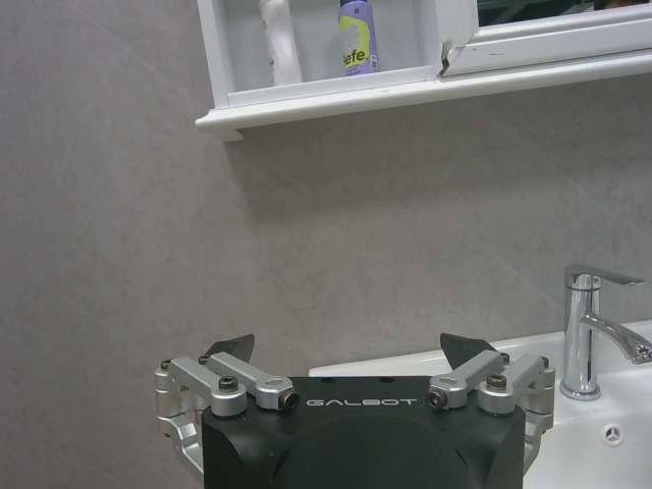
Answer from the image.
[request] From the camera, how far is point [265, 203]? Round it.
[reply] 0.60 m
[request] Checking: how far is point [464, 32] from my camera right now? Round it.
[reply] 0.47 m
[request] Distance of point [433, 310] from the lens? Round it.
[reply] 0.63 m
[request] Checking: how far is point [575, 348] from point [433, 310]? Round it.
[reply] 0.20 m
[request] Find the depth of point [399, 18]. Round it.
[reply] 0.57 m
[request] Tell me the distance from the camera to point [575, 348]. Round it.
[reply] 0.56 m
[request] Could you estimate how far point [39, 321] is from the camera? Round it.
[reply] 0.63 m
[request] How much distance separates the camera from point [231, 213]? Round it.
[reply] 0.61 m
